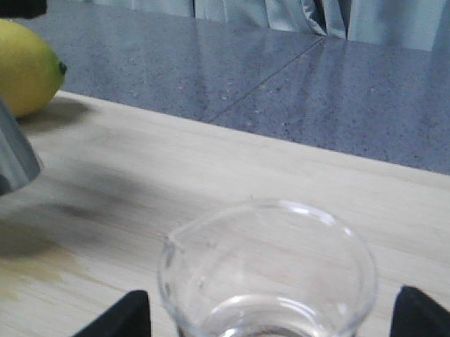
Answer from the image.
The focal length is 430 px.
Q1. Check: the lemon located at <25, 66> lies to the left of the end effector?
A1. yes

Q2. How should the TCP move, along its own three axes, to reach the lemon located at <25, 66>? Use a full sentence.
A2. In gripper coordinates, the offset from the fingertips to the lemon located at <25, 66> is 15.0 centimetres to the left, 5.6 centimetres up and 17.5 centimetres forward.

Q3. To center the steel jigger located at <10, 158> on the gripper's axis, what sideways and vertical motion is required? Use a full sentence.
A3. To center the steel jigger located at <10, 158> on the tool axis, the gripper moves 10.4 centimetres to the left and 2.7 centimetres up.

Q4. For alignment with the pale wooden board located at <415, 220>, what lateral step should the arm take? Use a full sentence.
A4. Measured sideways from the fingers, the position of the pale wooden board located at <415, 220> is 6.7 centimetres to the right.

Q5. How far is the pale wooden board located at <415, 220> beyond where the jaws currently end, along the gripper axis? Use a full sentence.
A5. In the pointing direction, the distance still to close between the jaws and the pale wooden board located at <415, 220> is 9.1 centimetres.

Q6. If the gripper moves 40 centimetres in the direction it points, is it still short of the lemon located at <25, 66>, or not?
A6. no

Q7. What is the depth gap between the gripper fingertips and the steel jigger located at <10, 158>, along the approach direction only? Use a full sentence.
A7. Counting only the direction the gripper points, the steel jigger located at <10, 158> is ahead of the jaw tips by 6.6 centimetres.

